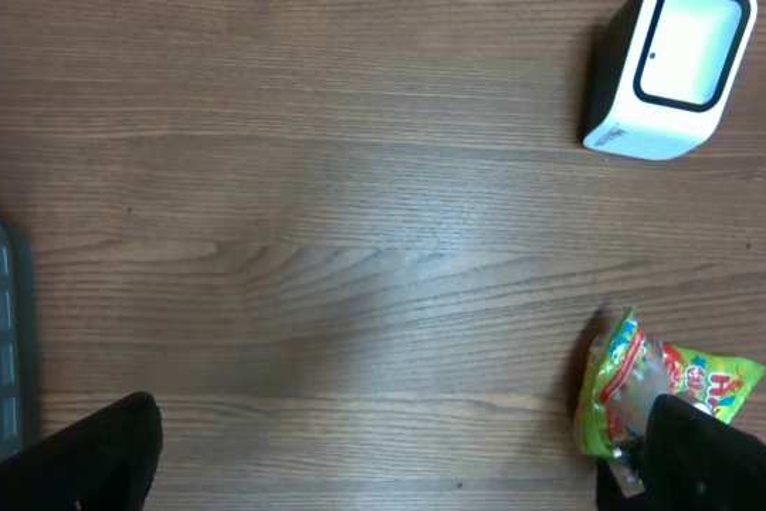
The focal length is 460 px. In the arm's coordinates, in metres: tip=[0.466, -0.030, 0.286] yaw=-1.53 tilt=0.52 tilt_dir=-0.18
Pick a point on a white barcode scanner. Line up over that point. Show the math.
White barcode scanner: pixel (670, 50)
Going straight down, the gripper lands at: (350, 314)
Offset right in the picture ~ 0.229 m
Offset up in the picture ~ 0.202 m
Picture right, in the arm's axes = (cos(yaw), sin(yaw)) = (cos(-1.53), sin(-1.53)) = (0.041, -0.999)
Picture up, in the arm's axes = (-sin(yaw), cos(yaw)) = (0.999, 0.041)
Move = offset right * picture right + offset up * picture up = 0.229 * (0.041, -0.999) + 0.202 * (0.999, 0.041) = (0.211, -0.220) m
Target = tip + move = (0.466, -0.030) + (0.211, -0.220) = (0.677, -0.250) m
Length of the move = sqrt(0.211**2 + (-0.220)**2) = 0.305 m
Lined up before moving (within 0.02 m)? 0.305 >= 0.02, so no
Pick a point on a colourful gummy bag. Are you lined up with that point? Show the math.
Colourful gummy bag: pixel (610, 418)
Going straight down, the gripper lands at: (350, 314)
Offset right in the picture ~ 0.197 m
Offset up in the picture ~ -0.075 m
Picture right, in the arm's axes = (cos(yaw), sin(yaw)) = (cos(-1.53), sin(-1.53)) = (0.041, -0.999)
Picture up, in the arm's axes = (-sin(yaw), cos(yaw)) = (0.999, 0.041)
Move = offset right * picture right + offset up * picture up = 0.197 * (0.041, -0.999) + (-0.075) * (0.999, 0.041) = (-0.067, -0.200) m
Target = tip + move = (0.466, -0.030) + (-0.067, -0.200) = (0.399, -0.230) m
Length of the move = sqrt((-0.067)**2 + (-0.200)**2) = 0.211 m
Lined up (within 0.02 m)? 0.211 >= 0.02, so no
